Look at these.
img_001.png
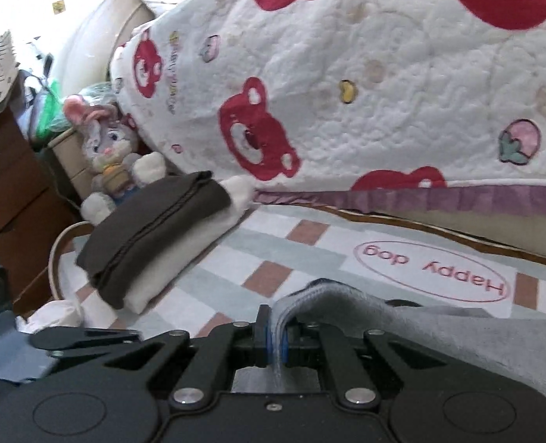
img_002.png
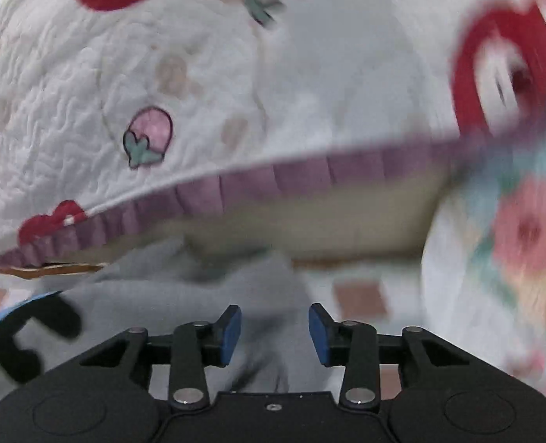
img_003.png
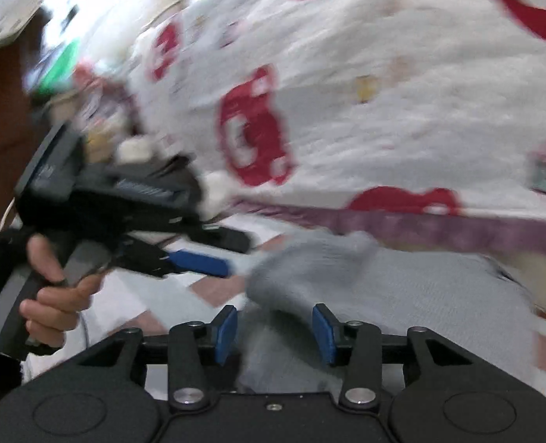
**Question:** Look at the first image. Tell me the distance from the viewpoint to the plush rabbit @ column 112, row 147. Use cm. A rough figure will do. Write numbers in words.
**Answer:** Eighty-three centimetres.

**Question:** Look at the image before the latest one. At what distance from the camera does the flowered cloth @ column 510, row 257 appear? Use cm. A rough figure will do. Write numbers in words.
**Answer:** Thirty-five centimetres.

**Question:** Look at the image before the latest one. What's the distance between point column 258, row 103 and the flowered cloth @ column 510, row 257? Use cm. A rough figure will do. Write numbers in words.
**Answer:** Forty-four centimetres.

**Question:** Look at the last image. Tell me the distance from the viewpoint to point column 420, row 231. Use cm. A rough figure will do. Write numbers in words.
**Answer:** Thirty-eight centimetres.

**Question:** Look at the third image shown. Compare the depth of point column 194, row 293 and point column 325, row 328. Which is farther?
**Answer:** Point column 194, row 293.

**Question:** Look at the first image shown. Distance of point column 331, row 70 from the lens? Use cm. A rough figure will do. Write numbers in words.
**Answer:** Forty-three centimetres.

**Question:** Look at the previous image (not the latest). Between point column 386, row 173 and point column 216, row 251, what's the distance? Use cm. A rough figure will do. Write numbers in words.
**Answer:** Twenty-five centimetres.

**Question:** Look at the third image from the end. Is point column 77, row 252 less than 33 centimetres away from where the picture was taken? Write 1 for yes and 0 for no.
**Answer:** 0

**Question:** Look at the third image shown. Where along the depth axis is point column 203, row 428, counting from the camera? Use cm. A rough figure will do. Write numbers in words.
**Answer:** Four centimetres.

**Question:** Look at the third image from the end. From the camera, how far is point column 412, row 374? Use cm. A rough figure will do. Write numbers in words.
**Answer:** Six centimetres.

